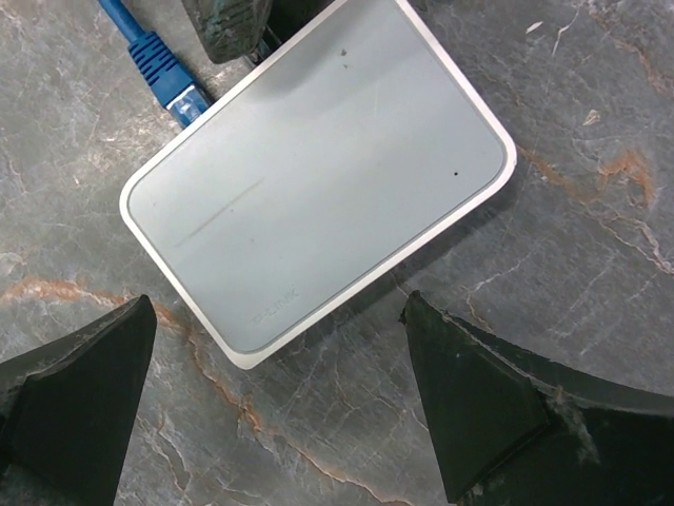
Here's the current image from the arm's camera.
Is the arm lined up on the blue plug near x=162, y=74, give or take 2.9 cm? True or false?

False.

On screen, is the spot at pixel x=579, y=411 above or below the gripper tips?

Below.

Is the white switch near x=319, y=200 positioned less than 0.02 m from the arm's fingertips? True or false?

False.

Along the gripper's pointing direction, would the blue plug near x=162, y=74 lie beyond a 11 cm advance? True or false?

False.

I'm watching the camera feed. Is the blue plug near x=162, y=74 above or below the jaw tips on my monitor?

Above.

